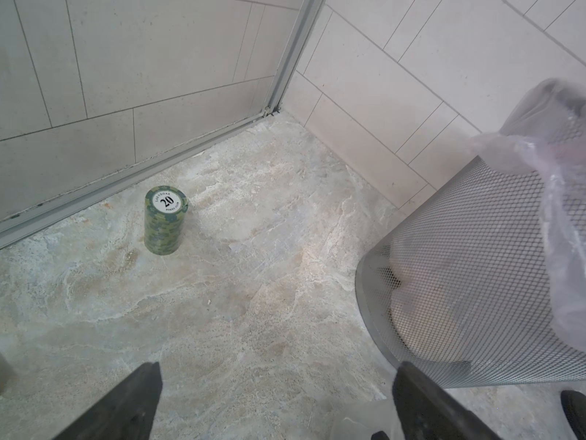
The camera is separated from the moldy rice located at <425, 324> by 332 millimetres.
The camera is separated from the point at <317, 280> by 349 millimetres.
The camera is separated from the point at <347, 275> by 381 millimetres.
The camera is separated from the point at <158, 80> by 312 millimetres.
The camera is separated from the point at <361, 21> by 509 millimetres.
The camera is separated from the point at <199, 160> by 374 millimetres.
